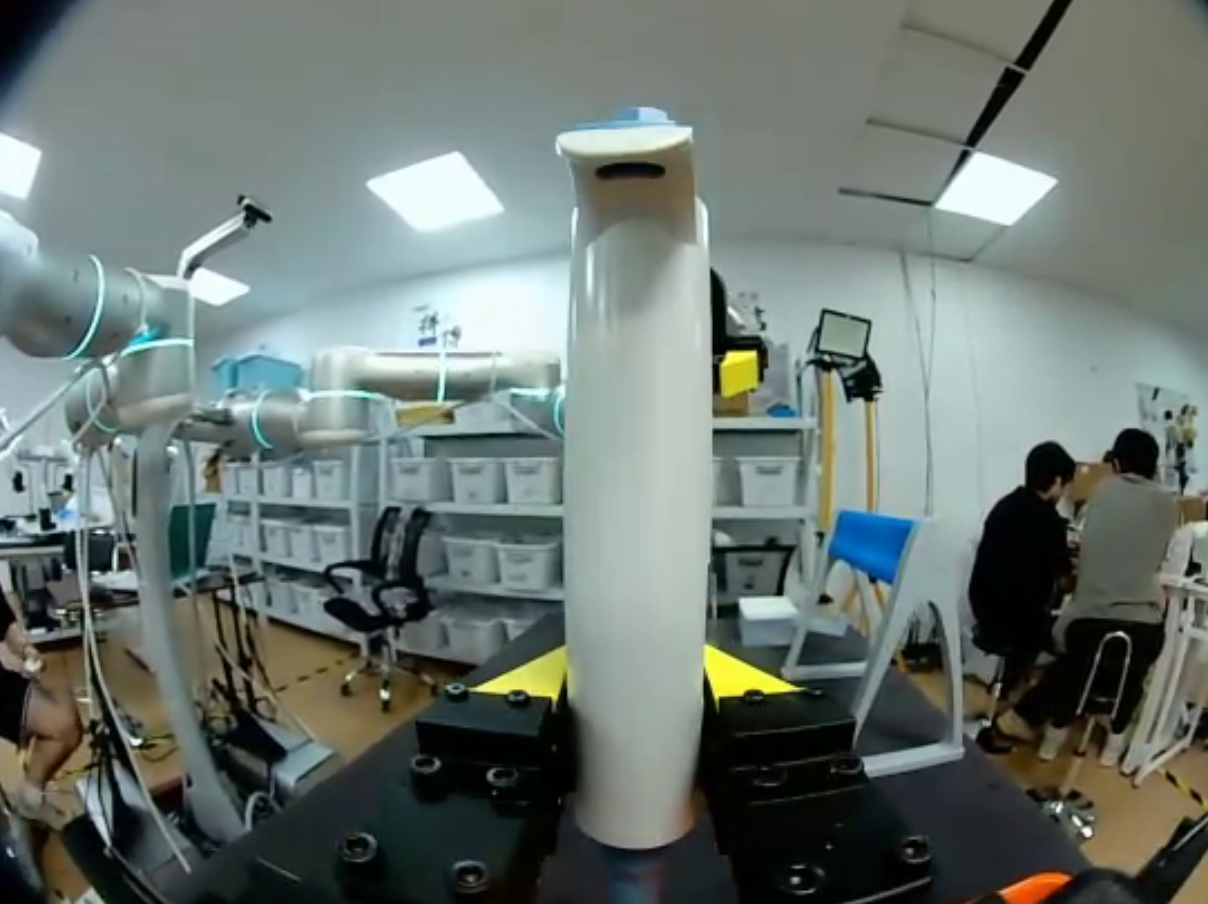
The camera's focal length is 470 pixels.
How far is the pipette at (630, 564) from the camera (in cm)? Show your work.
True size ≈ 2.3 cm
Endpoints: (563, 566), (708, 563)
Size in pixels = √((708 - 563)² + (566 - 563)²) = 145 px
Distance from the camera = focal length · true size / size in pixels = 470 · 2.3 / 145 = 7.5 cm
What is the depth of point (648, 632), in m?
0.068
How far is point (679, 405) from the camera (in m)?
0.068
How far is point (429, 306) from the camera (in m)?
2.999
